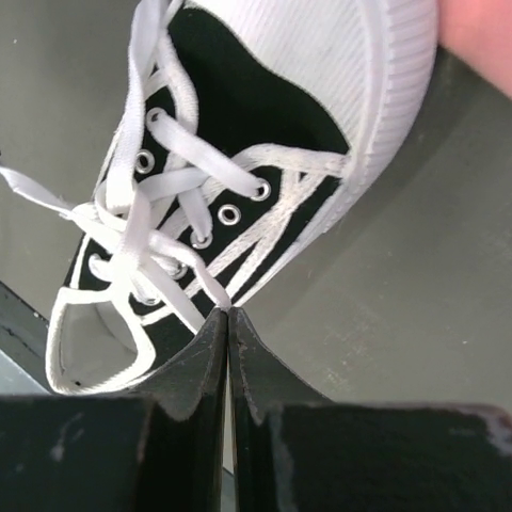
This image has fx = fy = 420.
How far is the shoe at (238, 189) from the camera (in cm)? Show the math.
Actual size ≈ 8.5 cm
Edges: (128, 93), (304, 247)
Size in pixels = √((304 − 128)² + (247 − 93)²) = 234 px
Depth = focal length × actual size ÷ size in pixels = 420 × 8.5 ÷ 234 = 15.3 cm
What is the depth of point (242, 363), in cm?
9.3
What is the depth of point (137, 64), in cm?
13.8
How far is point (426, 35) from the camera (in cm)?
12.3
